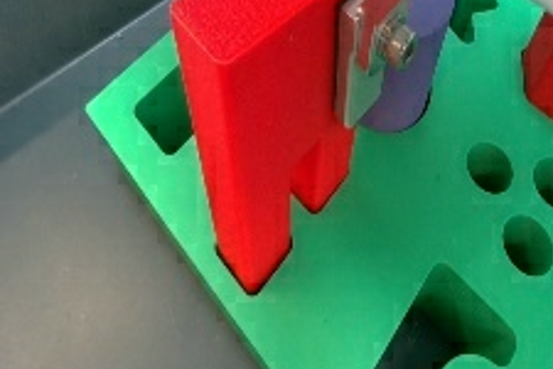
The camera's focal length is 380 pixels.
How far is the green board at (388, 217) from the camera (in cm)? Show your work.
True size ≈ 16.7 cm
Endpoints: (237, 325), (536, 113)
Size in pixels = √((536 - 237)² + (325 - 113)²) = 367 px
Depth = focal length · true size / size in pixels = 380 · 16.7 / 367 = 17.3 cm
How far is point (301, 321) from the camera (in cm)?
15.5
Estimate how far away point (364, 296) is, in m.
0.16
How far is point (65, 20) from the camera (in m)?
0.27
